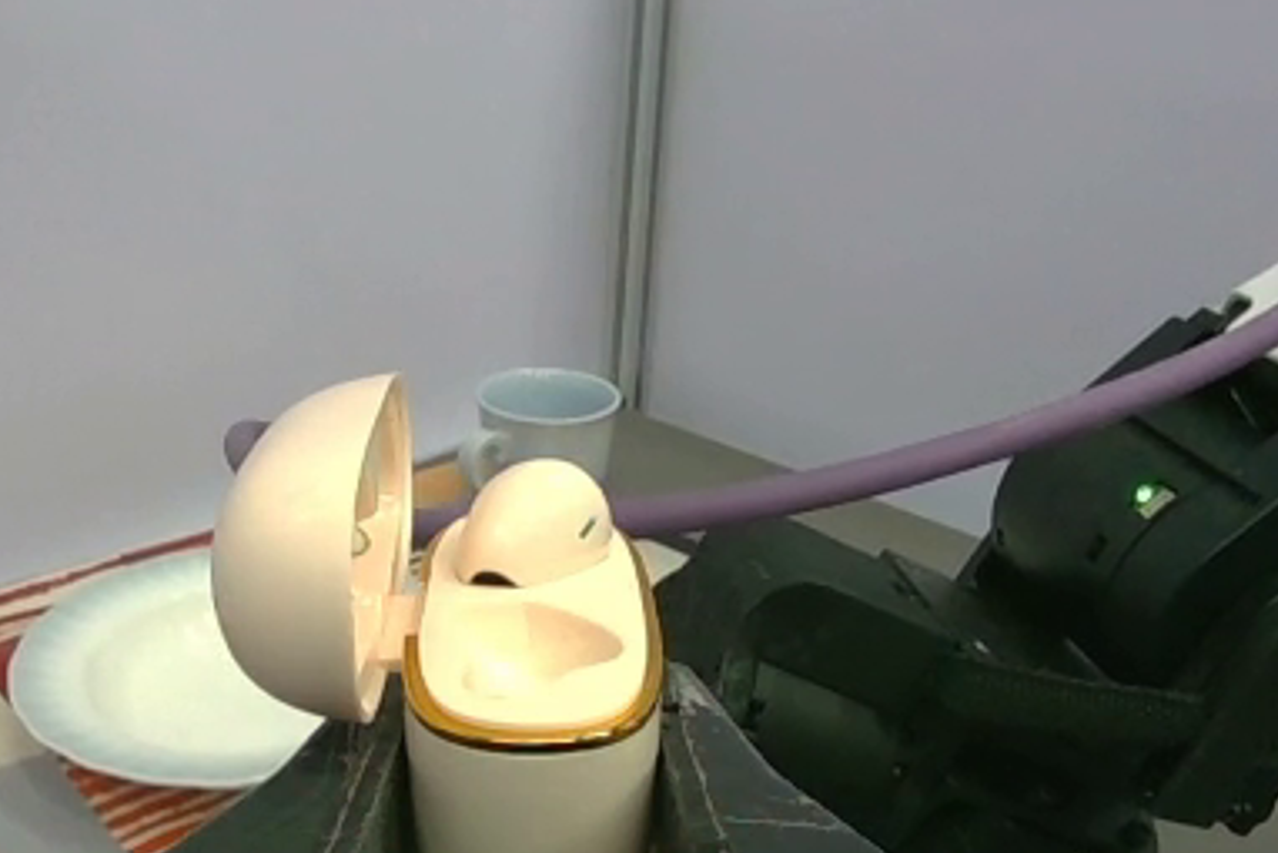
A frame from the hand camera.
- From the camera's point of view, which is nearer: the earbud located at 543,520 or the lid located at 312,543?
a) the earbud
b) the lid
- b
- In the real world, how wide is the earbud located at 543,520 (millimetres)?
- 14 millimetres
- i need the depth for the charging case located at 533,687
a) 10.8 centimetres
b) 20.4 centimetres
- a
